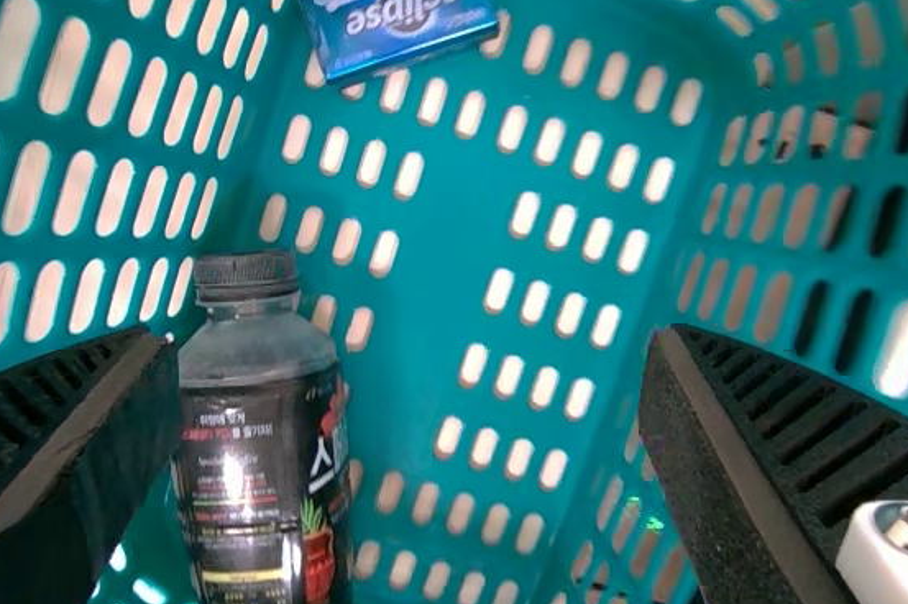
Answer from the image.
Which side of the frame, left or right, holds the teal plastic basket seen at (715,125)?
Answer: right
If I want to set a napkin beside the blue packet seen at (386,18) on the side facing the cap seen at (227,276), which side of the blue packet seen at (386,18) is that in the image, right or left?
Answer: left
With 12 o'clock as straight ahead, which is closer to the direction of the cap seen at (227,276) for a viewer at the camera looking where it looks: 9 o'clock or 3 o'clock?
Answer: 9 o'clock
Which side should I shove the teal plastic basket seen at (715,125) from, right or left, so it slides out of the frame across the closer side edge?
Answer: left
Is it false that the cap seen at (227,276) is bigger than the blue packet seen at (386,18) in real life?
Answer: yes
